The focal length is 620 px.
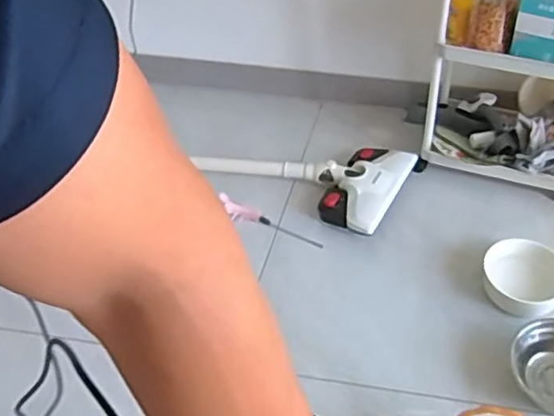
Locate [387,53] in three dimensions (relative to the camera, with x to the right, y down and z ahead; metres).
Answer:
(0.281, -0.393, 1.540)

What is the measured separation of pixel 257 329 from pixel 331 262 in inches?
37.61

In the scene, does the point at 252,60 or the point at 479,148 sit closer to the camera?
the point at 479,148

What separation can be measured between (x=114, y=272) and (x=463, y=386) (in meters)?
0.896

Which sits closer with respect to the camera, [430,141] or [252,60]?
[430,141]

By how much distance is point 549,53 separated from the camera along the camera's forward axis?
1.108 metres

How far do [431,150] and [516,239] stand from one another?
29.1cm

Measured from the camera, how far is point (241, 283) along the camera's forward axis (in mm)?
287

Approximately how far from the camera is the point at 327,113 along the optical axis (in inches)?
64.48

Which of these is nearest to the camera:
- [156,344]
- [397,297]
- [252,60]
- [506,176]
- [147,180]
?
[147,180]

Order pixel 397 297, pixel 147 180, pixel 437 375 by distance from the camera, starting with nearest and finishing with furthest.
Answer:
pixel 147 180 < pixel 437 375 < pixel 397 297

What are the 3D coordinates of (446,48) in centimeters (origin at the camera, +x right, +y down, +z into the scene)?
(33.3, -31.3, 117.8)

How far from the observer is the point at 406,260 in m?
1.216

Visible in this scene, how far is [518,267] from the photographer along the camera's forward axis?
1167mm

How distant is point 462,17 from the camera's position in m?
1.177

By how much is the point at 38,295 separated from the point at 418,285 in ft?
3.223

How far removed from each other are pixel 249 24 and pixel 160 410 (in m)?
1.400

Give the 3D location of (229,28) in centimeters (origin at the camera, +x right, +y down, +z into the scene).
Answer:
(-12.4, -47.1, 162.2)

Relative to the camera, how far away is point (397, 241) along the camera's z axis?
1248mm

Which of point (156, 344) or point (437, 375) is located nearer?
point (156, 344)

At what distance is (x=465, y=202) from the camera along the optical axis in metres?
1.320

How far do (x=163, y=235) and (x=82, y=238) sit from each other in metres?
0.032

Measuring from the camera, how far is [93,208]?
9.17 inches
